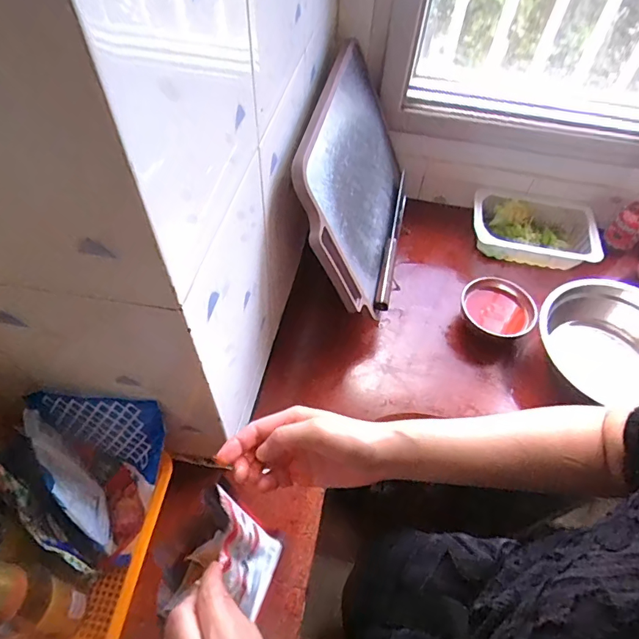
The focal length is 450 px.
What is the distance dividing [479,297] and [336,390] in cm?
28.3

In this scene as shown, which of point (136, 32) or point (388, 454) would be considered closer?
point (388, 454)

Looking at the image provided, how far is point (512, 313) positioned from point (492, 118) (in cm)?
33.1

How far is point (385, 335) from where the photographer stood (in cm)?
74.2

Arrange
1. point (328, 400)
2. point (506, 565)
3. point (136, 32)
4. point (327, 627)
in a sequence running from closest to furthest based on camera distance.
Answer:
point (506, 565) < point (136, 32) < point (328, 400) < point (327, 627)

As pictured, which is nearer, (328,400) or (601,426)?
(601,426)

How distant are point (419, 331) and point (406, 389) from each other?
4.57 inches

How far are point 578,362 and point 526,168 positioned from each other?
358mm

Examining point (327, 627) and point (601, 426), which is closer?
point (601, 426)

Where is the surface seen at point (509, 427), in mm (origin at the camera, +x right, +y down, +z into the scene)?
(166, 95, 397)

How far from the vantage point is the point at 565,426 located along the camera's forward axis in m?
0.393

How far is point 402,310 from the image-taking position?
0.768 m

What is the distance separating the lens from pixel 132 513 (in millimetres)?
526

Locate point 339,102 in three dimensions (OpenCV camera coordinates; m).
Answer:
(0.027, -0.289, 0.604)

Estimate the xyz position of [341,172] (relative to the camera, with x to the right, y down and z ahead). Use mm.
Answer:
(30, -195, 604)

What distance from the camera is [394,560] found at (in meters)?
0.602

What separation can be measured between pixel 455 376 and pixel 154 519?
0.459m

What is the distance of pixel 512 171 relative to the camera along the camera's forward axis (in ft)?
2.754

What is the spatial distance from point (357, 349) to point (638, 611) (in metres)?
0.534

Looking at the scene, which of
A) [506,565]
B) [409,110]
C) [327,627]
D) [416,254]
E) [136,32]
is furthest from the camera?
[327,627]

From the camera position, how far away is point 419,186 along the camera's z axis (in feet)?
2.996

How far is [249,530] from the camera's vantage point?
0.455 meters

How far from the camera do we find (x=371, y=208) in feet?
2.286
